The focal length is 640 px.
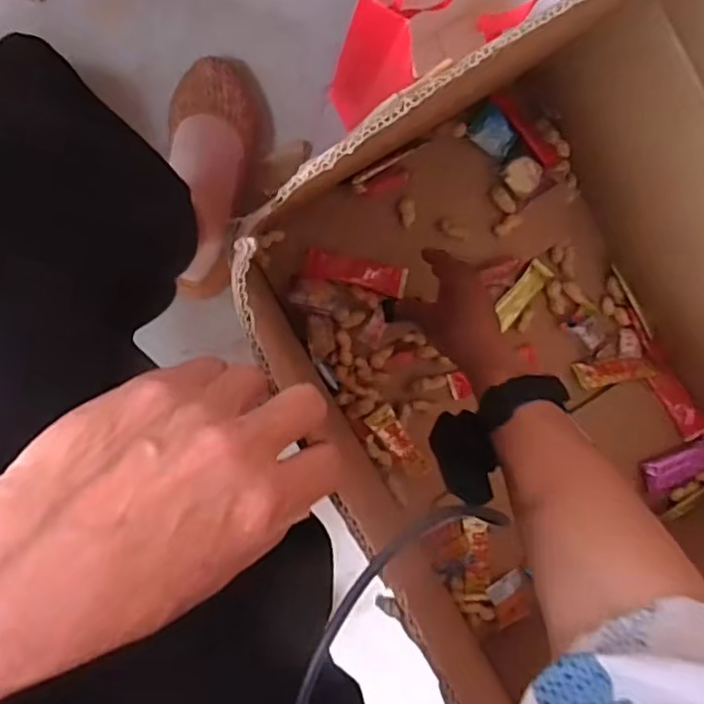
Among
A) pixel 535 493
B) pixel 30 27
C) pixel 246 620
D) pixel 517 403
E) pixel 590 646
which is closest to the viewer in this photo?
pixel 590 646

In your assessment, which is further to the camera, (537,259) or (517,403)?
(537,259)

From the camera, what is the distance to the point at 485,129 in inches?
26.07

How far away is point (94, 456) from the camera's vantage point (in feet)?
0.71

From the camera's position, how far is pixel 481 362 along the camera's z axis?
0.50 metres

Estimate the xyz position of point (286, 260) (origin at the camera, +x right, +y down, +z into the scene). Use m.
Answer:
(-0.070, -0.099, 0.672)

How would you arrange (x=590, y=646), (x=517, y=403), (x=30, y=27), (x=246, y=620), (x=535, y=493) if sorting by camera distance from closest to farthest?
(x=590, y=646), (x=246, y=620), (x=535, y=493), (x=517, y=403), (x=30, y=27)

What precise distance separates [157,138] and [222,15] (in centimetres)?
14.9

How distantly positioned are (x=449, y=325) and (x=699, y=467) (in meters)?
0.43

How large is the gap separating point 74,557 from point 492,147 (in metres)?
0.60

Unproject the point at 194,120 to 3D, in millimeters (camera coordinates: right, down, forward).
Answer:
(-158, -232, 616)

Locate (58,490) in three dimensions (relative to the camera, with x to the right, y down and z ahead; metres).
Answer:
(-0.095, 0.044, 0.207)

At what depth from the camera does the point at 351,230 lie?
675 millimetres

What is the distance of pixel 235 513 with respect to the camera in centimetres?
21.7

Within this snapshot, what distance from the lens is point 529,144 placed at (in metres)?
0.67

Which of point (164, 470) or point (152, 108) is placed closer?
point (164, 470)

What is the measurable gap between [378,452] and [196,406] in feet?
1.69

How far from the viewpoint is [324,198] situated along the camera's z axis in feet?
2.19

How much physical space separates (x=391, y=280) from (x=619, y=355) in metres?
0.28

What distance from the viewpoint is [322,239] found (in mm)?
673

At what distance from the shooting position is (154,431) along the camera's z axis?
0.729ft

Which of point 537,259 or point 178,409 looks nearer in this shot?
point 178,409

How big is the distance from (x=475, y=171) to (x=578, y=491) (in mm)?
403
